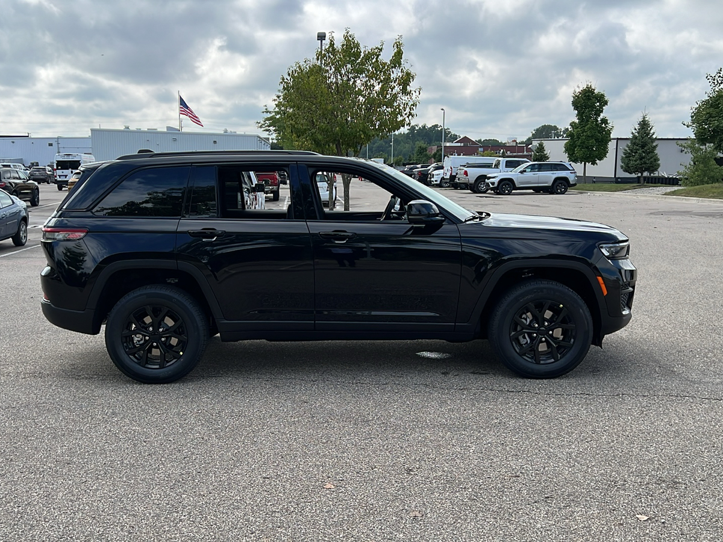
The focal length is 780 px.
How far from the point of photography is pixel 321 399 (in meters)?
5.52

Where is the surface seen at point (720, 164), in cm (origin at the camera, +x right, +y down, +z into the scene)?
(2613, -780, 5745)

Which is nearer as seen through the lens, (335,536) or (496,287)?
(335,536)

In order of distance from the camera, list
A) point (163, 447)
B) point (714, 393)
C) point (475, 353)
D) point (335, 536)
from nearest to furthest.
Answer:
point (335, 536)
point (163, 447)
point (714, 393)
point (475, 353)

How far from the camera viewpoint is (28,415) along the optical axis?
17.0ft

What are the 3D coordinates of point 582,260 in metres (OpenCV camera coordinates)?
(1.66, -0.08, 5.91)

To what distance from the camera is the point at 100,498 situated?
12.7 ft

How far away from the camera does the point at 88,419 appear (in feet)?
16.7

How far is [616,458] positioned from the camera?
441cm

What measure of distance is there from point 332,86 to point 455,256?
62.3ft

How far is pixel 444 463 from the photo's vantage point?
4.34m

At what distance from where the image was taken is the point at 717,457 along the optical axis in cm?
442

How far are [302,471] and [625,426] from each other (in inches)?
83.0

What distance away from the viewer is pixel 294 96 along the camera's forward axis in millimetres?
24526

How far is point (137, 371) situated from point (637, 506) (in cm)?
369

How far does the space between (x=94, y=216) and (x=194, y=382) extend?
149 cm

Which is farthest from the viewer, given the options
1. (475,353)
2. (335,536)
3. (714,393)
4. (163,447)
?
(475,353)

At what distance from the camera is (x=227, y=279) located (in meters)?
5.85

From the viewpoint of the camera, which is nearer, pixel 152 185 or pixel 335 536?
pixel 335 536

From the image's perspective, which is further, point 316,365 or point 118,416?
point 316,365

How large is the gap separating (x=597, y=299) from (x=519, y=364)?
30.6 inches

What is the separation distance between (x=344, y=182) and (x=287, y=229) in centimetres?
287

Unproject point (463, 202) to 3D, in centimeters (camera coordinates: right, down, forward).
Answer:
(426, -288, 3261)
